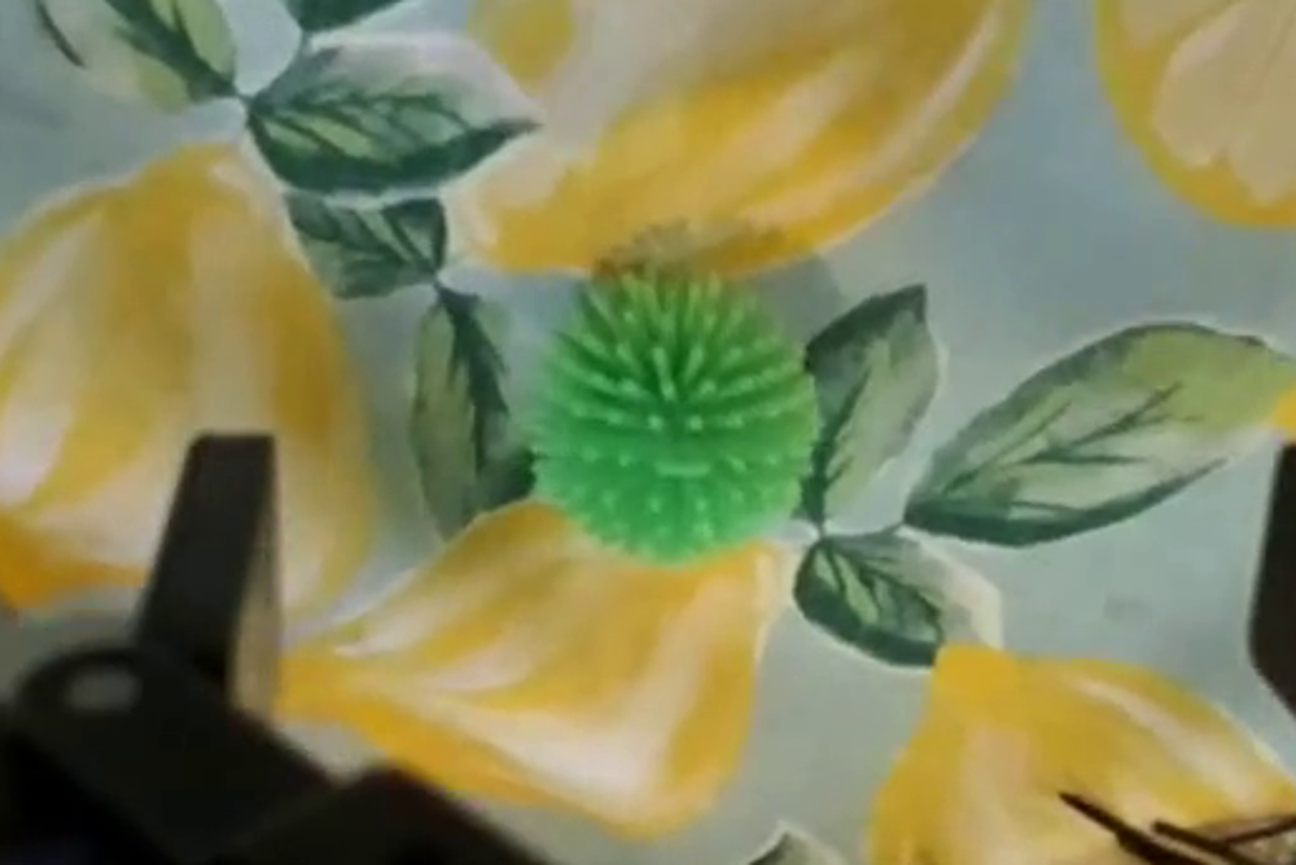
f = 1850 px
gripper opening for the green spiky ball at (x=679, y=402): 3.8 centimeters
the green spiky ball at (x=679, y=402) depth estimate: 24.7 centimeters
